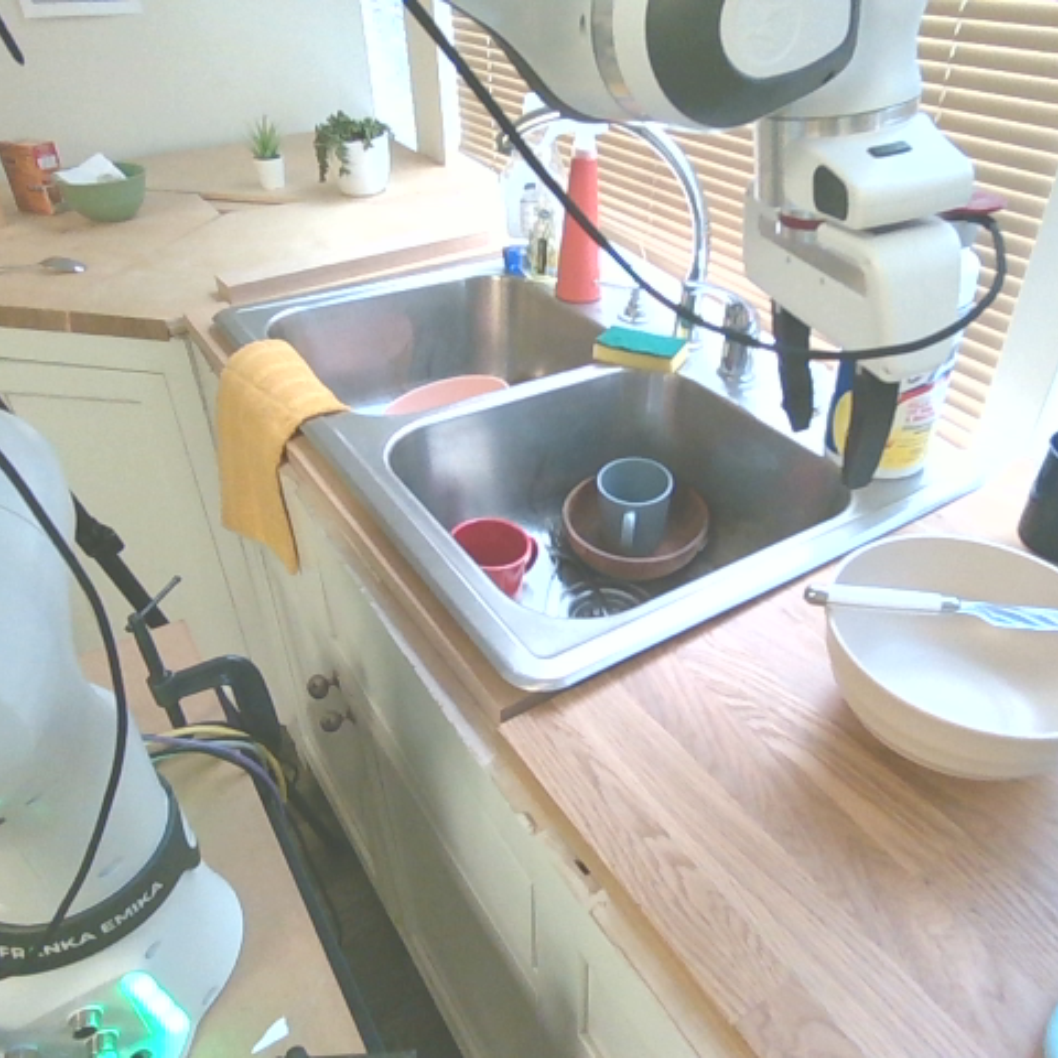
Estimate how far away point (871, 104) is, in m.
0.429
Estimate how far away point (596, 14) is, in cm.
40.2
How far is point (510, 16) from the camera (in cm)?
44.2
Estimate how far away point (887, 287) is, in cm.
42.6
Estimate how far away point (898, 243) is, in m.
0.422
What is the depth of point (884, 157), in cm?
42.5
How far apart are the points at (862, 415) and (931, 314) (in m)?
0.086
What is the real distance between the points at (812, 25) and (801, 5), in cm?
1.0
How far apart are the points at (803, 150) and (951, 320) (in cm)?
11.5
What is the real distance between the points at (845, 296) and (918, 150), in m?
0.079
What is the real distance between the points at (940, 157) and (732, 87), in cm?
11.9
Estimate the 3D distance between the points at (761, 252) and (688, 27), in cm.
22.7
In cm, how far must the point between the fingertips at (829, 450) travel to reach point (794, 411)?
4.3
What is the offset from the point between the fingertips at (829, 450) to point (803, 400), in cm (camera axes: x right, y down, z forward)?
-1.2, -3.8, 2.1
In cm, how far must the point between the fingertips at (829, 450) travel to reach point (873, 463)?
5.2
